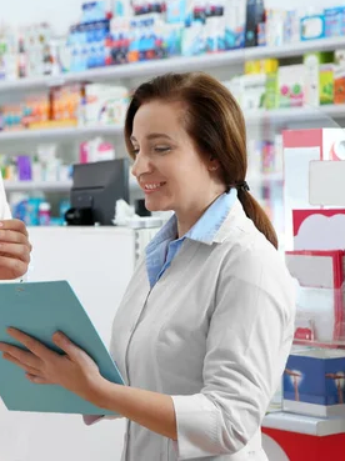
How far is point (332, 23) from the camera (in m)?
5.527
